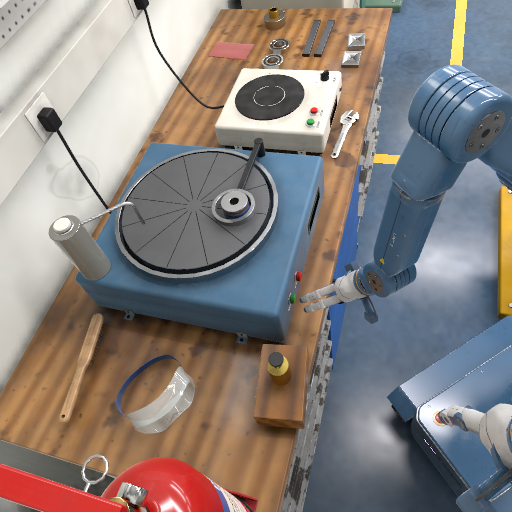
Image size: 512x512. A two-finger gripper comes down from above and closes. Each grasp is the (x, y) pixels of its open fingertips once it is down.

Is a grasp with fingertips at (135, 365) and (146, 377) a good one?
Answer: Yes

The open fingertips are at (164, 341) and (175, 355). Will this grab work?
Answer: No

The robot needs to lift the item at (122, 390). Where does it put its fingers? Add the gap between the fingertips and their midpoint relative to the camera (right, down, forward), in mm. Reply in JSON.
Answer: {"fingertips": [[135, 365], [145, 379]], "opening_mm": 47, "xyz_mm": [-272, 273, 1090]}

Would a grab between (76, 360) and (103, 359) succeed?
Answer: Yes

